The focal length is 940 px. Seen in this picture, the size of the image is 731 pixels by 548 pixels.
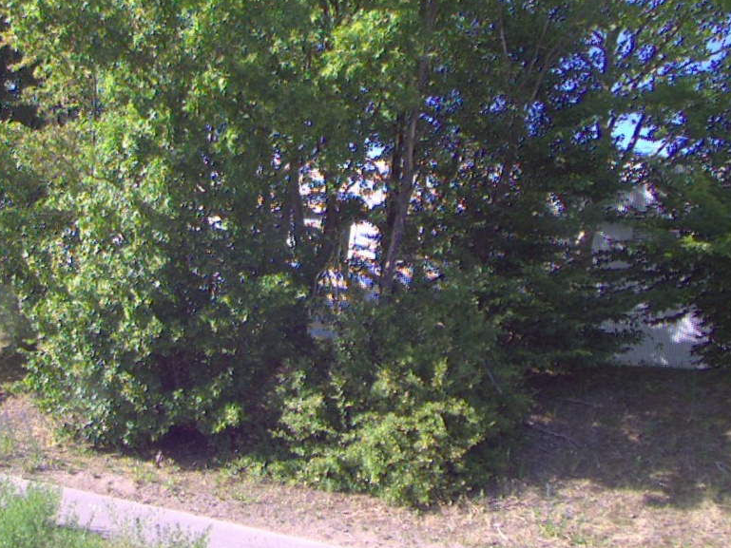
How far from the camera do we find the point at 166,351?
37.0 ft

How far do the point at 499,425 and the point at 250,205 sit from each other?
14.1 ft

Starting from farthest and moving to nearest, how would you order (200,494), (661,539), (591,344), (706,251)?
1. (591,344)
2. (706,251)
3. (200,494)
4. (661,539)

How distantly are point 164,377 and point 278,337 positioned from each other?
1690 mm

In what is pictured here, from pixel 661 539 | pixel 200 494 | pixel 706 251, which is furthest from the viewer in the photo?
pixel 706 251

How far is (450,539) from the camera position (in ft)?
31.4

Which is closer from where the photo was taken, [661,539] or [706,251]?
[661,539]

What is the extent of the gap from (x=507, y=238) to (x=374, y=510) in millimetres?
5450

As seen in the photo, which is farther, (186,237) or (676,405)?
(676,405)

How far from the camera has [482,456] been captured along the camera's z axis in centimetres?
1131

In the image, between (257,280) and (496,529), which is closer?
(496,529)

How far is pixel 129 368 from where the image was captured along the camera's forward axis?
1130 centimetres

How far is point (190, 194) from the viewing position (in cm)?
1063

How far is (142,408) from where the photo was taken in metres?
11.3

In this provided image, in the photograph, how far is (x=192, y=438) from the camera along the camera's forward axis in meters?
12.4

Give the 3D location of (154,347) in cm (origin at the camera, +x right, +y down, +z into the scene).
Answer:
(-254, 83, 1113)

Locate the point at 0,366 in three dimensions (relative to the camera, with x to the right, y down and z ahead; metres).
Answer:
(-6.32, 1.47, 15.50)

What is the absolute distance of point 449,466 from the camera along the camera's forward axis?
1095 cm

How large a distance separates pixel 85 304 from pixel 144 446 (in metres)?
2.03

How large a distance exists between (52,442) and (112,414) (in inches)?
55.9

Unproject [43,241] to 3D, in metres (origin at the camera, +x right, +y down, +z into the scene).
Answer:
(-4.96, -0.53, 14.07)

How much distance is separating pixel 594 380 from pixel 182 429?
5741mm

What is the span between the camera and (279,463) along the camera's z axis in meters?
11.2
